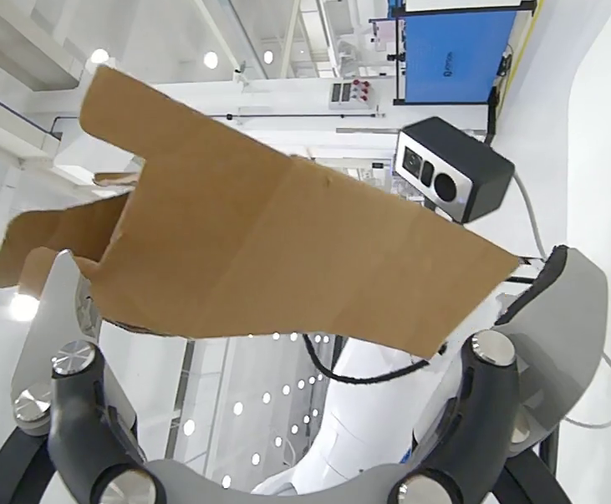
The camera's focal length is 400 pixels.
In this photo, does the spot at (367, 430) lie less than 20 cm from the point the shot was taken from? No
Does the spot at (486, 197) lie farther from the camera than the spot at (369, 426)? No
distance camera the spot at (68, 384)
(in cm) 8.0
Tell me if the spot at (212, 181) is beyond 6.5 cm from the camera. Yes
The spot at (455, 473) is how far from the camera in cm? 6.5
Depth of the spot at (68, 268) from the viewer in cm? 11.2
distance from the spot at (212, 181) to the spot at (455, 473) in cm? 10.5
